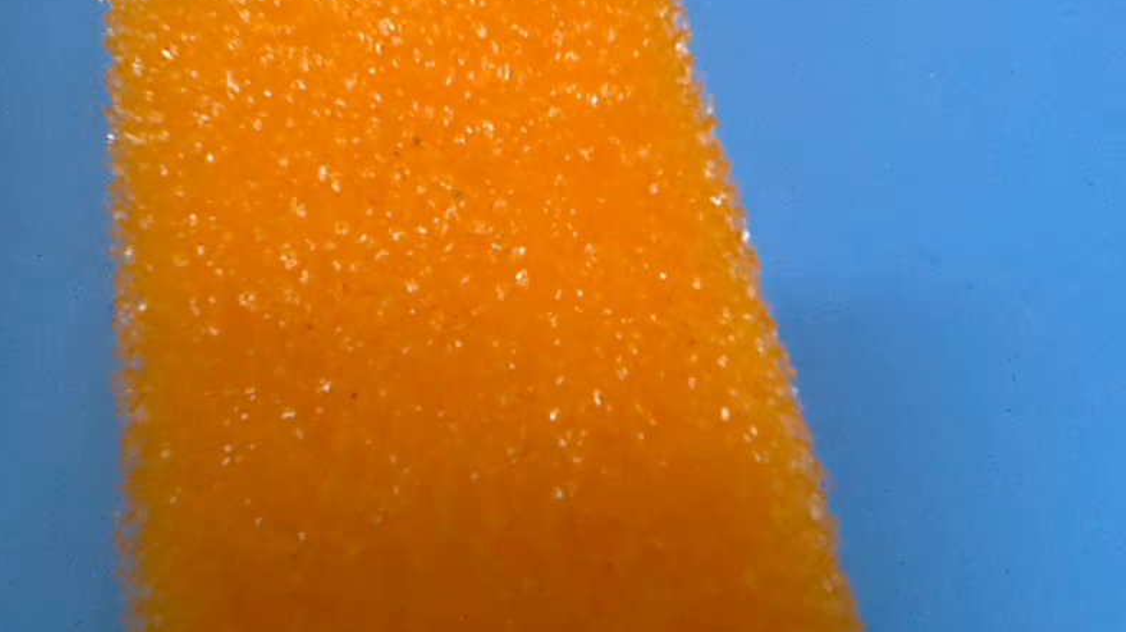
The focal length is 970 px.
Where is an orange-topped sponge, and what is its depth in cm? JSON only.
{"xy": [484, 190], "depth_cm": 10.7}
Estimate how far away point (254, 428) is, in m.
0.10
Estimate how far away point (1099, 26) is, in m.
0.12
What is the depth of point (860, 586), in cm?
10.7
